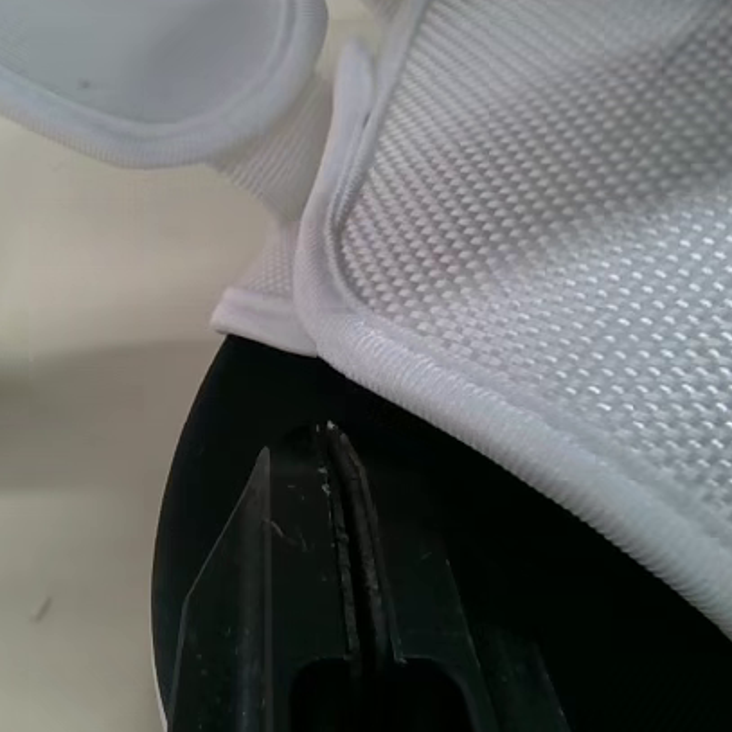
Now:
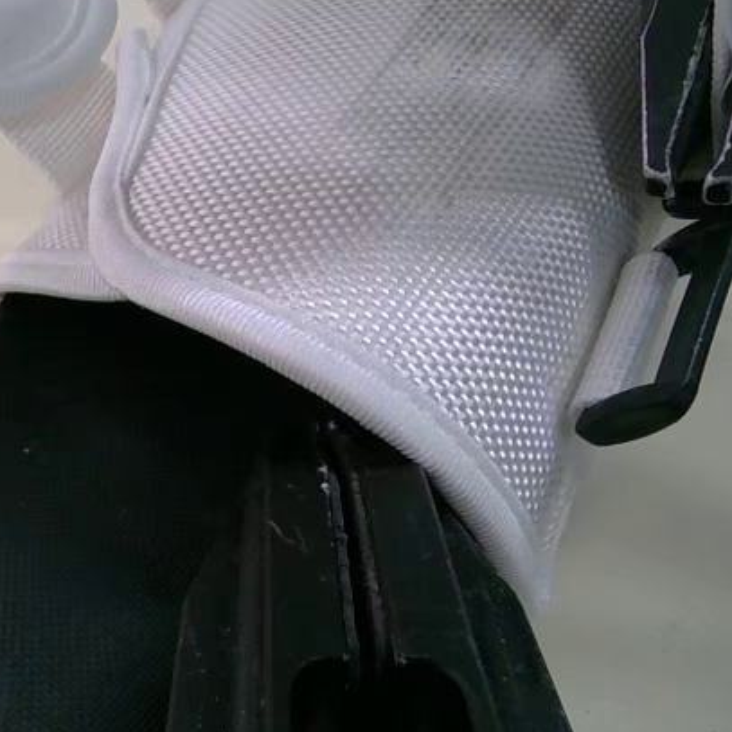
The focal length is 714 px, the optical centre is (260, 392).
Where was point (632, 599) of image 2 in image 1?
out of view
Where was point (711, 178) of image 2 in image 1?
out of view
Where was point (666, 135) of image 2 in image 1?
out of view
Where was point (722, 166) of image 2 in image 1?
out of view
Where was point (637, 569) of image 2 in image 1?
out of view
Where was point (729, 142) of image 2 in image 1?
out of view
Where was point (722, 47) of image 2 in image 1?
out of view
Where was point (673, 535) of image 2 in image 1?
out of view
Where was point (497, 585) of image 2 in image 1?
on the gripper
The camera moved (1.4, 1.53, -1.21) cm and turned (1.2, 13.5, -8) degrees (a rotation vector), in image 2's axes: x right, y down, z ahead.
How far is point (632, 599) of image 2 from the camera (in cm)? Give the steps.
Match in image 1: out of view, so can't triangulate
Depth by eye ≈ 11.0 cm
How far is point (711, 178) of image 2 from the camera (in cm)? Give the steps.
Match in image 1: out of view, so can't triangulate
Depth by eye ≈ 8.2 cm
